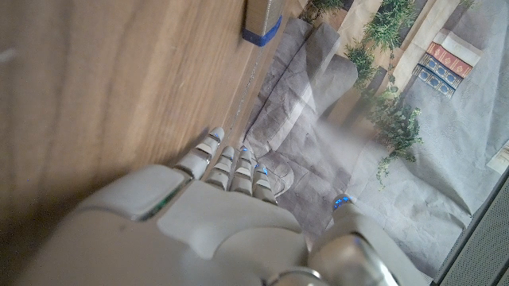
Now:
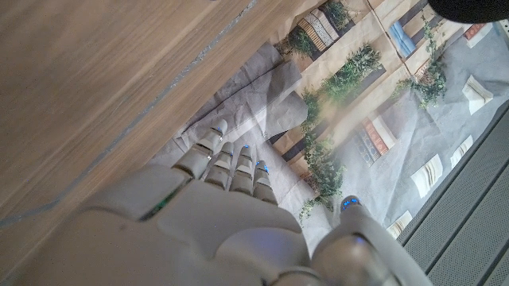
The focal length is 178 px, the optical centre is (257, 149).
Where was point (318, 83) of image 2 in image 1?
[360, 32]
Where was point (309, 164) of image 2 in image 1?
[374, 123]
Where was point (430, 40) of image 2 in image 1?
out of view
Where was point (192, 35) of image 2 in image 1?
[248, 66]
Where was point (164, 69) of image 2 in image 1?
[234, 106]
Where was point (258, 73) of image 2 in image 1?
[291, 54]
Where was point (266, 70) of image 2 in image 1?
[299, 46]
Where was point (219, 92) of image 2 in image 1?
[262, 91]
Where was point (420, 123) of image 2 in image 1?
out of view
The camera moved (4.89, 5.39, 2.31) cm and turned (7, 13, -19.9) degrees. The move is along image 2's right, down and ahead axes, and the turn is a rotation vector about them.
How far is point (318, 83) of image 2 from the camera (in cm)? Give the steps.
In image 1: (360, 32)
Lens distortion: small, but non-square pixels can throw off triangulation
Depth ≈ 58.0 cm
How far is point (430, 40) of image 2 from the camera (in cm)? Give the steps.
In image 1: out of view, so can't triangulate
Depth ≈ 66.2 cm
